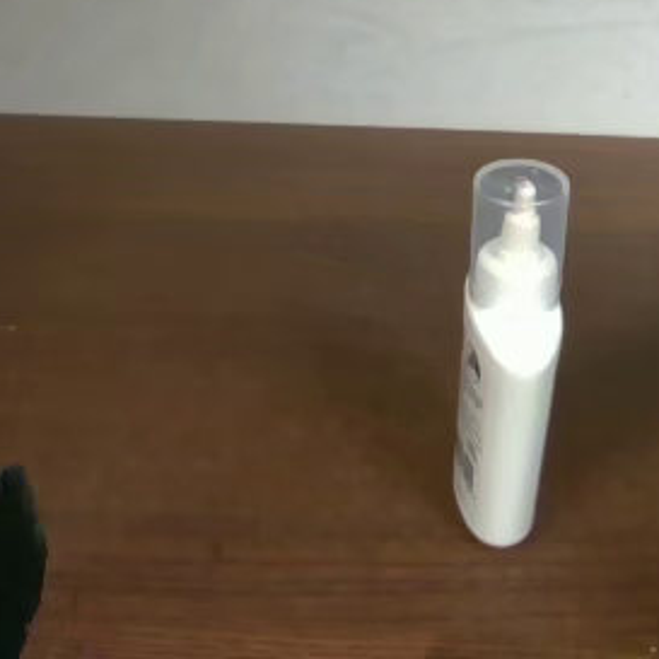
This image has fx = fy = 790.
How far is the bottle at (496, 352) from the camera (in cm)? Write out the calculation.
True span ≈ 2.9 cm
Edge pixels: (463, 351), (555, 355)
Span in the image = √((555 − 463)² + (355 − 351)²) = 92 px
Depth = focal length × true span / span in the image = 790 × 2.9 / 92 = 24.9 cm
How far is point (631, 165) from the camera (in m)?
0.580
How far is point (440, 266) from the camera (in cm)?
45.2
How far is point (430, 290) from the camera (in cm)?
43.2
